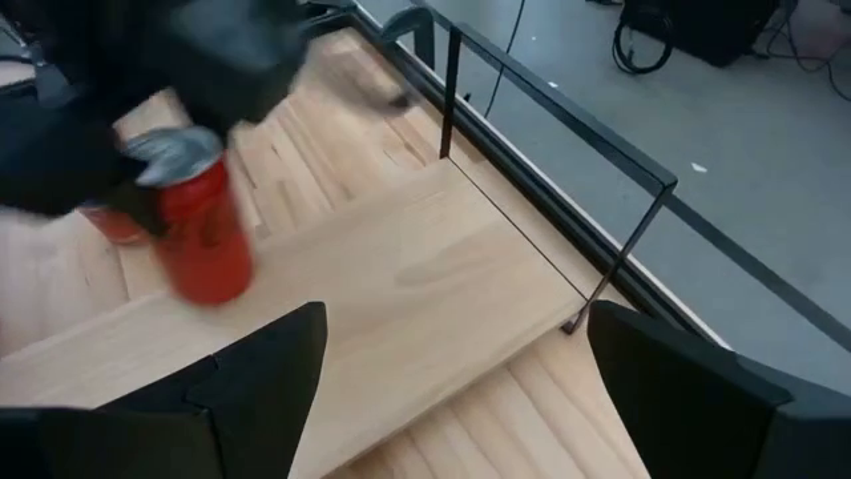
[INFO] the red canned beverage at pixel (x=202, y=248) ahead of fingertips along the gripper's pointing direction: 16.6 cm
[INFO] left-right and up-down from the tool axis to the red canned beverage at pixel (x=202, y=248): left: 15.4 cm, down: 4.6 cm
